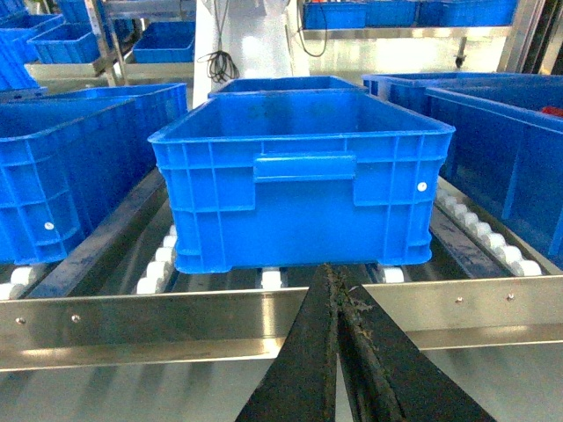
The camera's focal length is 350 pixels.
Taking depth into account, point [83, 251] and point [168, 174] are 19.9 centimeters apart.
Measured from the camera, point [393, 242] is 41.8 centimeters away.
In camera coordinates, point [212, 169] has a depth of 35.3 centimeters.
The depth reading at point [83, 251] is 45.9 centimeters.
